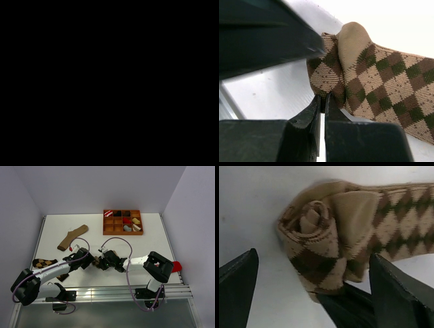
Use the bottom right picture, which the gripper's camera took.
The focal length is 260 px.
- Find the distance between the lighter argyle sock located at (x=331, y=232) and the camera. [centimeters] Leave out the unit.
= 16.9
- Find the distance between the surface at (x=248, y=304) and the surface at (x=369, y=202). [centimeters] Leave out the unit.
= 11.5
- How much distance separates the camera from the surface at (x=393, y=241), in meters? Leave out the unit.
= 0.246
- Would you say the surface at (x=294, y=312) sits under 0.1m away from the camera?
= no
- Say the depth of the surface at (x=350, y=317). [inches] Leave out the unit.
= 7.5
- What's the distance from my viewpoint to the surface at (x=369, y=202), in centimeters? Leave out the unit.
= 19.6
